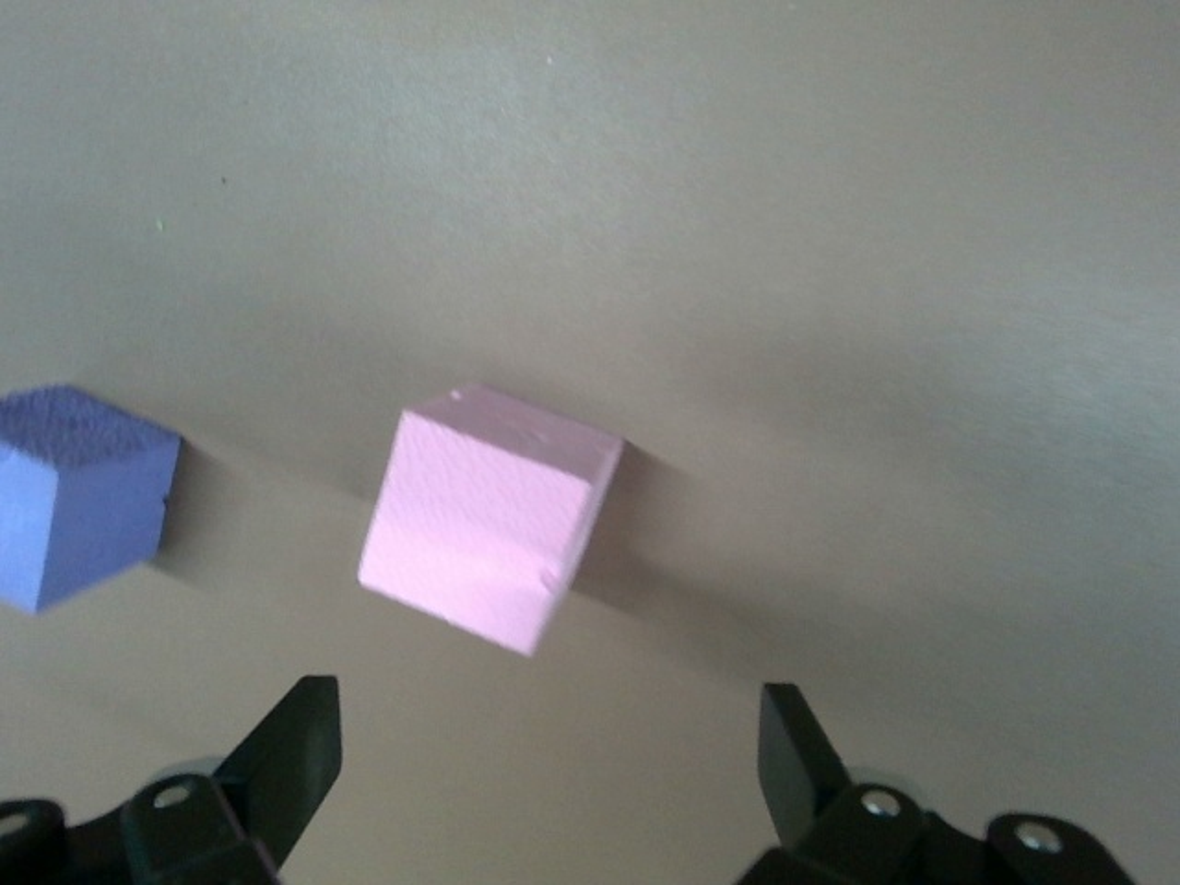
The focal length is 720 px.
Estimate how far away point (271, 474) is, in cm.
29.3
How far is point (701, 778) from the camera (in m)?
0.291
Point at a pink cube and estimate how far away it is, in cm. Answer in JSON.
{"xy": [495, 541], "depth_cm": 21.4}
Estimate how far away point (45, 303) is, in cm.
29.2
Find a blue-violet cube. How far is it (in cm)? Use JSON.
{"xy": [72, 495], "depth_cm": 25.3}
